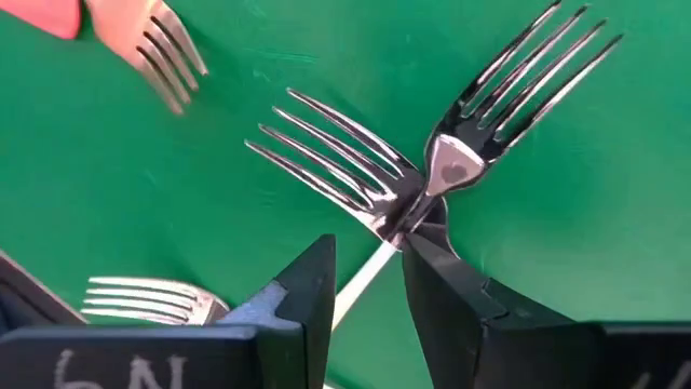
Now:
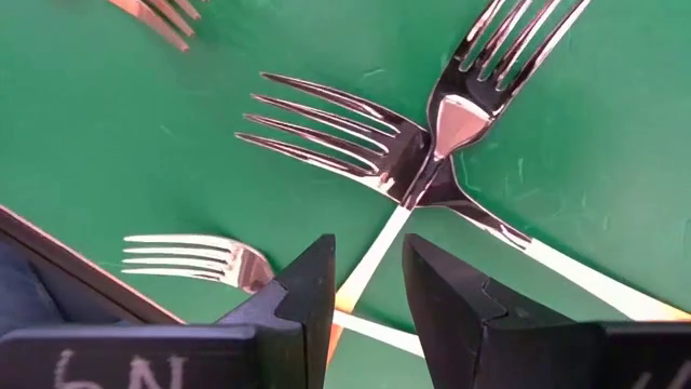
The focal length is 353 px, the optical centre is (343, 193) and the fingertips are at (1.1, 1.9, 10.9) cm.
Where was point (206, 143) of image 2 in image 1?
[189, 189]
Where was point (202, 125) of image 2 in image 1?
[187, 173]
